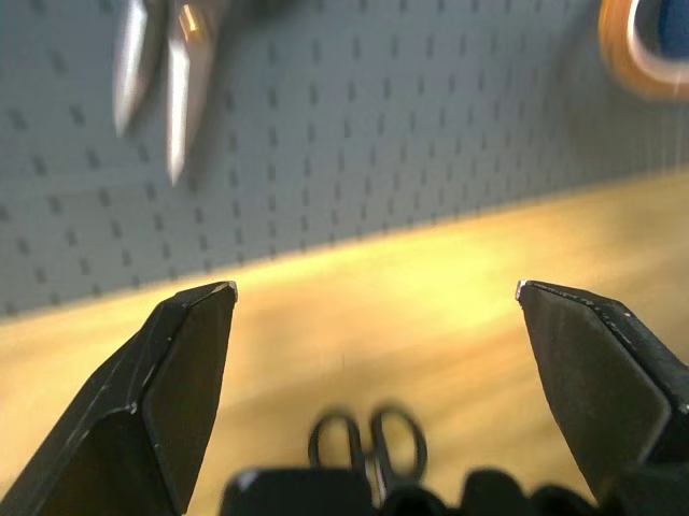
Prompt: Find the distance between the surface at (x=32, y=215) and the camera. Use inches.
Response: 9.6 in.

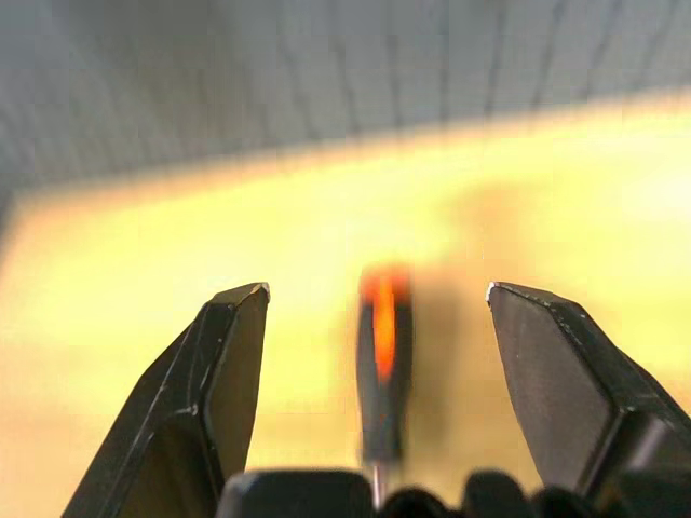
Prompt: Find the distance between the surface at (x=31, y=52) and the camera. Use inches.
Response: 8.5 in.

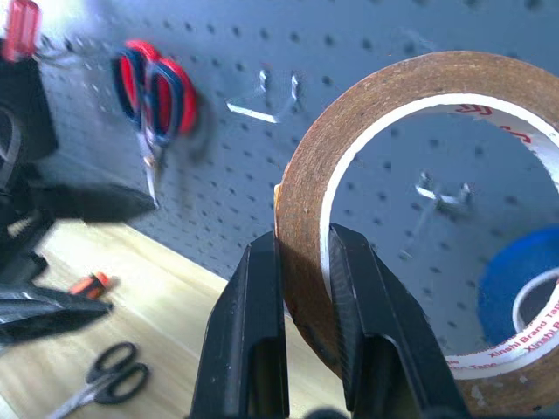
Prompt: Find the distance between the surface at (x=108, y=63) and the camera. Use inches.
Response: 14.6 in.

